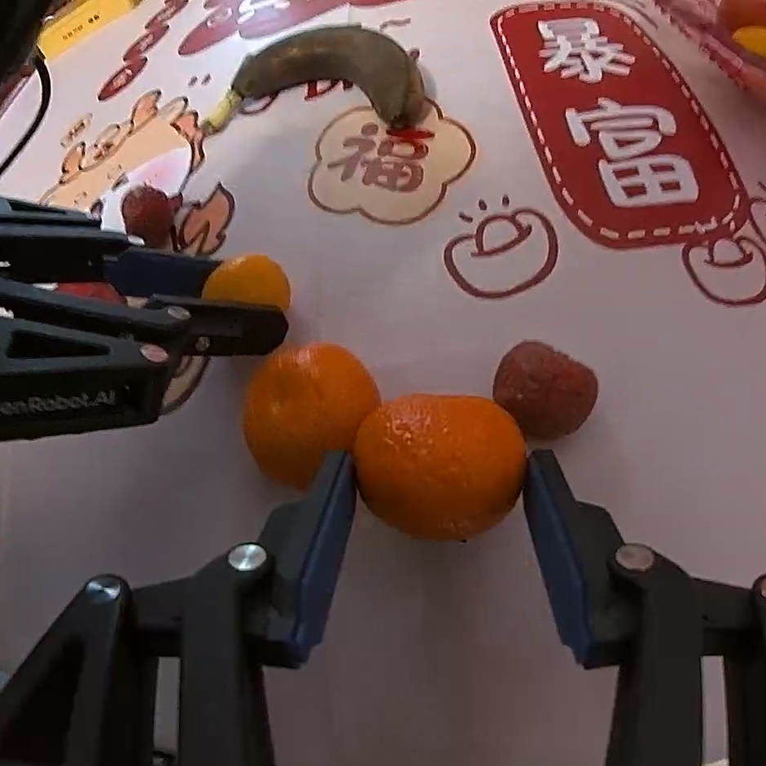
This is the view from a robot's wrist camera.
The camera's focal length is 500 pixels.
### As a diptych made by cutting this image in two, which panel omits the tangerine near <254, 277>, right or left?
Right

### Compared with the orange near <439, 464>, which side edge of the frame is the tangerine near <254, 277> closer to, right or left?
Left

